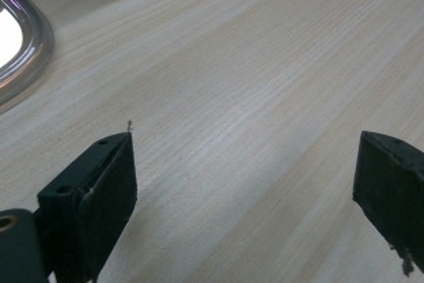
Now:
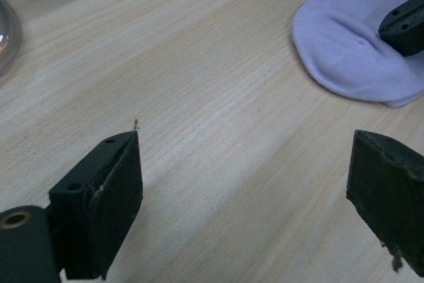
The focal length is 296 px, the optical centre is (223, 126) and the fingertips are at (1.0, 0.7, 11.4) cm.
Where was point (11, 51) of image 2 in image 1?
[44, 57]
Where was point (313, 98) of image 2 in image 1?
[339, 101]
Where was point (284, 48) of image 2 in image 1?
[308, 51]
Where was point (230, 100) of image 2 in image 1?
[256, 102]
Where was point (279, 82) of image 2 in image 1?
[304, 85]
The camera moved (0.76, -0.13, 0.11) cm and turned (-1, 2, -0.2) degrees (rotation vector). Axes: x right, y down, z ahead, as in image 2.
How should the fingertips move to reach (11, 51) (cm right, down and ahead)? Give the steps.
Match in image 1: (44, 57)
Lens distortion: small
With the camera's turn undone = (44, 57) rotated by (1, -2, 0.2) degrees = (29, 49)
Disparity in x = 29 - 11 = 18 px
Pixels from centre = 29 - 223 = -194 px
Depth = (focal length × move right - pixels from centre × move ahead) / disparity = (296 × 0.76 - (-194) × 0.11) / 18 = (224.96 - (-21.34)) / 18 = 246.3 / 18 = 13.7 cm
Right of the camera = (x - centre x) × depth / focal length = (11 - 223) × 13.7 / 296 = -9.8 cm
Down from the camera = (y - centre y) × depth / focal length = (51 - 126) × 13.7 / 296 = -3.5 cm
From the fingertips = (right, down, depth) - fingertips = (-9.8, -3.5, 13.7) - (1.0, 0.7, 11.4) = (-10.8, -4.2, 2.3) cm
Would closing now pinch that exact spot? no
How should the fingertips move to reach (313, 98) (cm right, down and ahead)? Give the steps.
Match in image 1: (339, 101)
Lens distortion: small
With the camera's turn undone = (339, 101) rotated by (1, -2, 0.2) degrees = (328, 97)
Disparity in x = 328 - 313 = 15 px
Pixels from centre = 328 - 223 = 105 px
Depth = (focal length × move right - pixels from centre × move ahead) / disparity = (296 × 0.76 - 105 × 0.11) / 15 = (224.96 - 11.55) / 15 = 213.41 / 15 = 14.2 cm
Right of the camera = (x - centre x) × depth / focal length = (313 - 223) × 14.2 / 296 = 4.3 cm
Down from the camera = (y - centre y) × depth / focal length = (98 - 126) × 14.2 / 296 = -1.3 cm
From the fingertips = (right, down, depth) - fingertips = (4.3, -1.3, 14.2) - (1.0, 0.7, 11.4) = (3.3, -2.0, 2.8) cm
Would closing now pinch that exact spot? no
